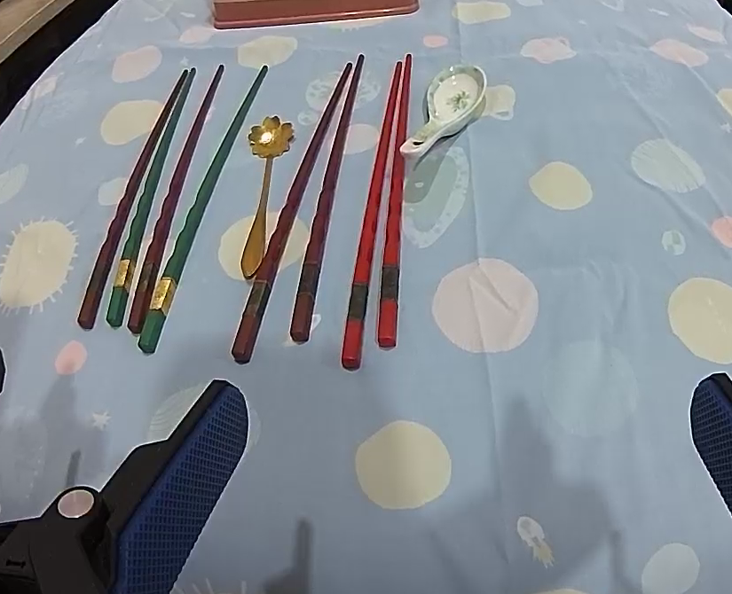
Point (612, 86) sits 32.6 centimeters from the camera.
Point (702, 230) sits 24.4 centimeters from the camera.
Point (110, 455) sits 21.0 centimeters from the camera.
Point (571, 380) sits 20.7 centimeters from the camera.
